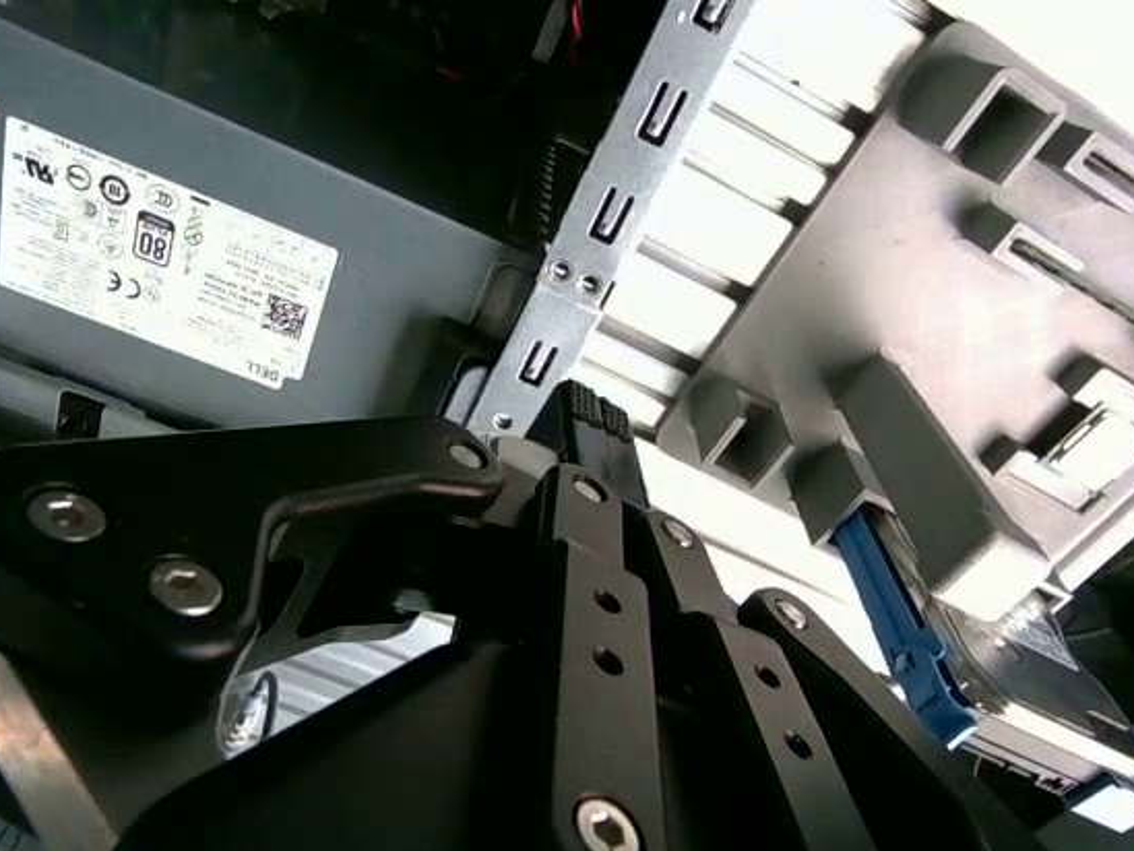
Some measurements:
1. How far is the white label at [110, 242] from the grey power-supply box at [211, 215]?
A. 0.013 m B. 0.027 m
B.
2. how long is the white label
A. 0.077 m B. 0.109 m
A.
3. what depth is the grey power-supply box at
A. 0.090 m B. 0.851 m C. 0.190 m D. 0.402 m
C.
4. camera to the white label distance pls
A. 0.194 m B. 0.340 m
A.
